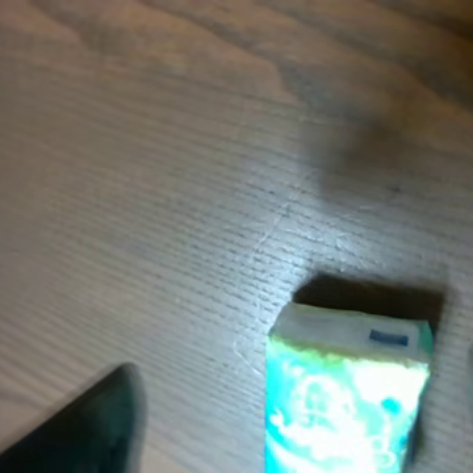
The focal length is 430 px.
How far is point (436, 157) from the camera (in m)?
0.133
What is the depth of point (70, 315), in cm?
20.0
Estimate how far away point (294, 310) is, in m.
0.150
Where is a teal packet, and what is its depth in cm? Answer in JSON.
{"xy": [347, 356], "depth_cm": 12.6}
